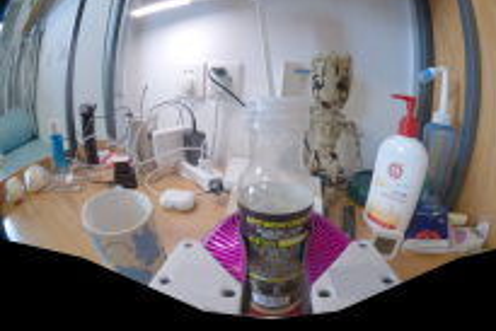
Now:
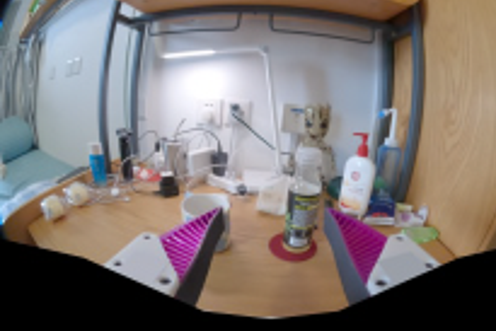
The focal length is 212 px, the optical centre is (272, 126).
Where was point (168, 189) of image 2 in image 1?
[123, 179]
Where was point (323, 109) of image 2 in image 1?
[340, 61]
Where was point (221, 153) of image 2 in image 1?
[196, 133]
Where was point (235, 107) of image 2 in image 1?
[221, 72]
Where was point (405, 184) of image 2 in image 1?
[459, 184]
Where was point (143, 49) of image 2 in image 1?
[123, 17]
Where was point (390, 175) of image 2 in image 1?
[441, 169]
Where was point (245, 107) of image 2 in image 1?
[234, 72]
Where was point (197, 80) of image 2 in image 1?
[176, 43]
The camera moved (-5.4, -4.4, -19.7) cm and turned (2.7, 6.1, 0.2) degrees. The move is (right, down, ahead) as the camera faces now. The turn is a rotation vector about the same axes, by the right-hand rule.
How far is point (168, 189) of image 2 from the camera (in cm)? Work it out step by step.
In image 1: (123, 179)
Lens distortion: too large to triangulate
Depth ≈ 47.6 cm
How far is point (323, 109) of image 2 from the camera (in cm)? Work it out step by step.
In image 1: (340, 61)
Lens distortion: too large to triangulate
Depth ≈ 50.7 cm
